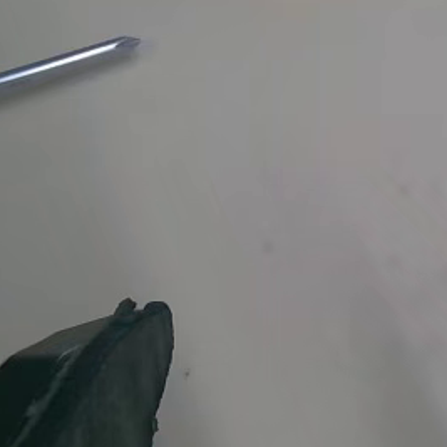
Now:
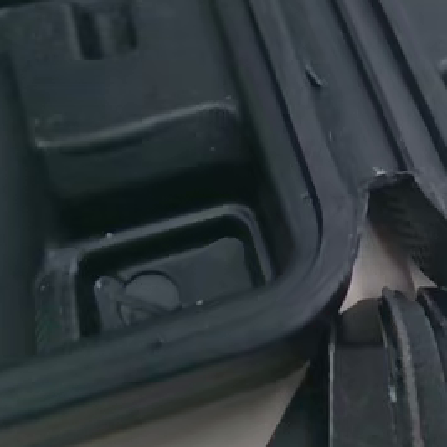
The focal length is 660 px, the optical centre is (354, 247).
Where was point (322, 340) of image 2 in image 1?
on the gripper
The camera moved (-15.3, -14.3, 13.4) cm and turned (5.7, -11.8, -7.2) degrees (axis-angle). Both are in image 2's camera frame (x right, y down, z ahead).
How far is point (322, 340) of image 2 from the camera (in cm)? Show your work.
Same point in image 1: it moves with the camera, so can't triangulate
Depth by eye ~ 7.6 cm
